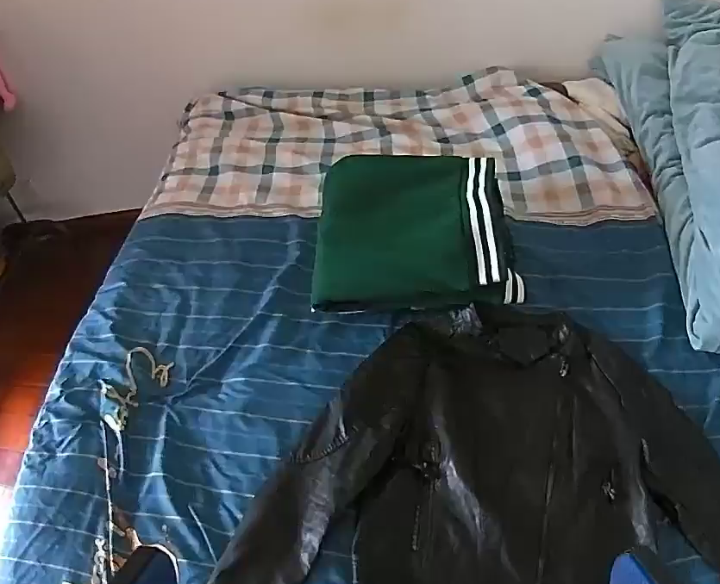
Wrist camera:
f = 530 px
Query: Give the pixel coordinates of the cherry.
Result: This image doesn't seem to have a cherry in it.
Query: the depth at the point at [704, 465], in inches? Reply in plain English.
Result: Around 21.9 in.
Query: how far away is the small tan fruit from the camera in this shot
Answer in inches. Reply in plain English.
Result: This image doesn't seem to have a small tan fruit in it.
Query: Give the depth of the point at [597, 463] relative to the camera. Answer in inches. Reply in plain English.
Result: Roughly 23.2 in.
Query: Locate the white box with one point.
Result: I can't spot any white box.
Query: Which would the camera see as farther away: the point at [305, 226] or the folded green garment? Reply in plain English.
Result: The point at [305, 226] is deeper.
